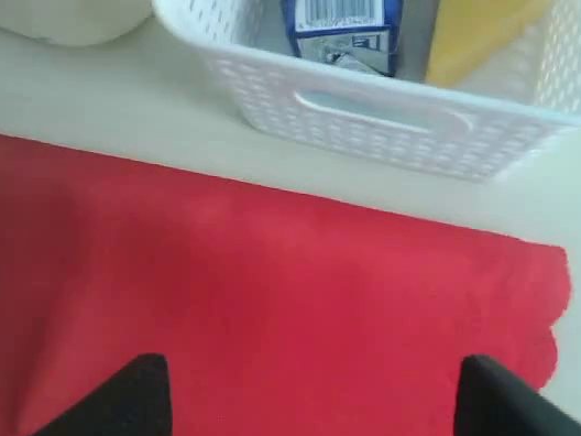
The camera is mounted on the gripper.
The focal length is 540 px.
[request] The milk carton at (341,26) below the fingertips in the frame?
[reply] nope
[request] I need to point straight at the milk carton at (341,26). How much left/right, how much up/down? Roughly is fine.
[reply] 0.01 m to the right, 0.08 m up
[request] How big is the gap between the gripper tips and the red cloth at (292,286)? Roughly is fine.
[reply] ~0.11 m
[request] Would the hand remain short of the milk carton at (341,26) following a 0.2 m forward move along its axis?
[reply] nope
